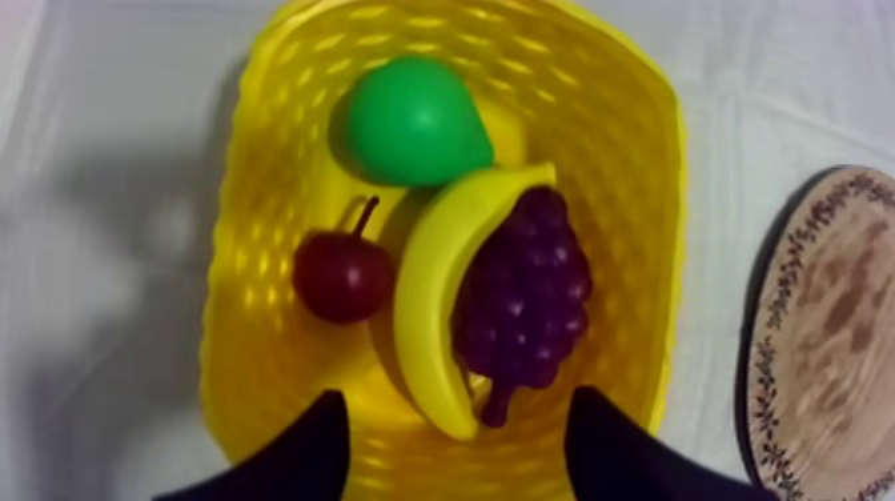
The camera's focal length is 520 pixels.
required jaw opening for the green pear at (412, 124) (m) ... 0.072
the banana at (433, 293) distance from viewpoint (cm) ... 25.7
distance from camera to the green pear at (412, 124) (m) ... 0.250
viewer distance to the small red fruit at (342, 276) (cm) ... 25.4
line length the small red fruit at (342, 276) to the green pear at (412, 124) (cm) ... 8.3
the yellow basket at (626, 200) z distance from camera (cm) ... 24.2
